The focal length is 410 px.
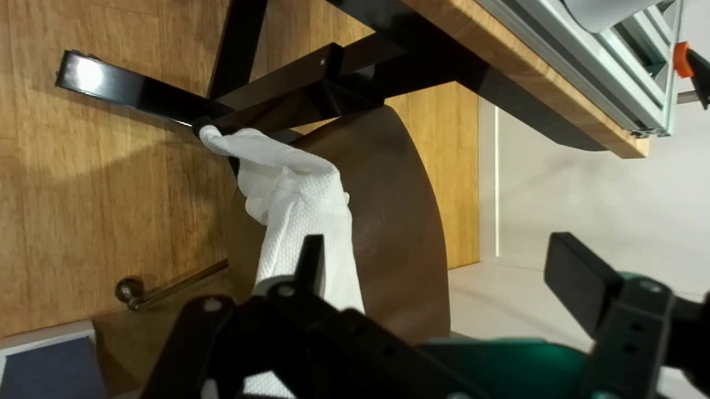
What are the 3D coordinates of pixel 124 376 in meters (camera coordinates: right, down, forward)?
(-0.524, 0.402, 0.937)

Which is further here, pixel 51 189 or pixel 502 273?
pixel 502 273

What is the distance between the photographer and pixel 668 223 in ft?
3.991

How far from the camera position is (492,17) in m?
0.324

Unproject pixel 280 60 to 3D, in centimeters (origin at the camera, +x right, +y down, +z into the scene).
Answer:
(-20.8, -38.9, 115.3)

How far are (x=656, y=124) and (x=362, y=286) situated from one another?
51.5cm

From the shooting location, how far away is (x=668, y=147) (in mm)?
1200

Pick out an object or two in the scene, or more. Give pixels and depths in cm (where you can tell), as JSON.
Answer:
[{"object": "curved brown leather-like chair", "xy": [393, 221], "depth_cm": 81.1}, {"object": "wrinkled white cloth shirt", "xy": [304, 233]}]

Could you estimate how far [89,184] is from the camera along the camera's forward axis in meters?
0.892

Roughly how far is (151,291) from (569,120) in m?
0.928

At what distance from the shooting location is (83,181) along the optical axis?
2.903 ft

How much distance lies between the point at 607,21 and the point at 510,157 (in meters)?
1.327

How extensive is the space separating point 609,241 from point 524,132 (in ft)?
1.587

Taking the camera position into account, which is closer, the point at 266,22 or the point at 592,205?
the point at 266,22

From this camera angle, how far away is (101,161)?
2.964 feet

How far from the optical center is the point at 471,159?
1670 millimetres

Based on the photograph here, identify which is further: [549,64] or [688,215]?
[688,215]

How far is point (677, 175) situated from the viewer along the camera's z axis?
3.900ft
